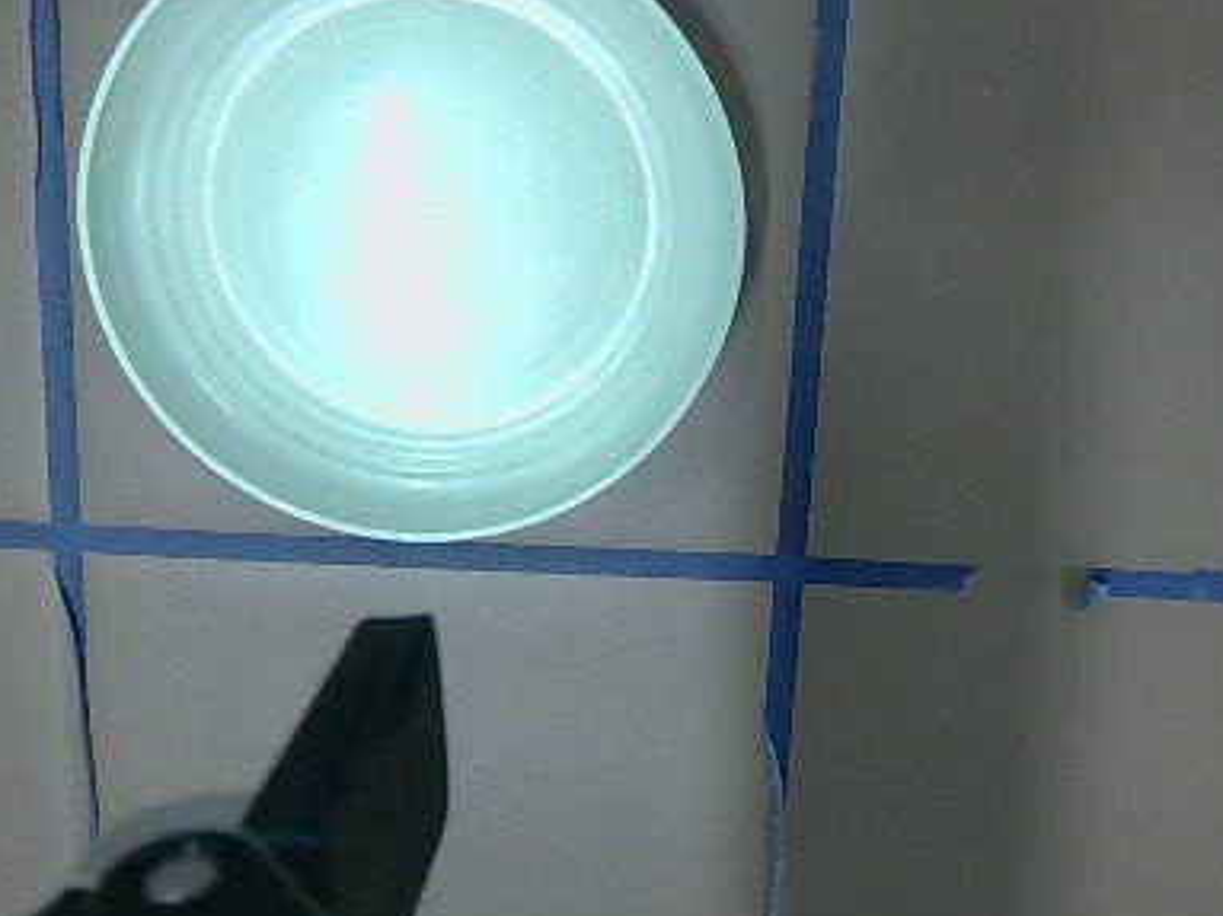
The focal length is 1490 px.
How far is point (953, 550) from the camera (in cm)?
50.3
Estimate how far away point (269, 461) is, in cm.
46.9
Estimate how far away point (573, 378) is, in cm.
47.4
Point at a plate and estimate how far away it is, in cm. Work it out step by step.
Position in the image: (416, 202)
Edges: (78, 213), (742, 213)
Size in the image = 742 − 78 = 664 px
True size ≈ 19.8 cm
Distance from the camera = focal length × true size / size in the image = 1490 × 19.8 / 664 = 44.4 cm
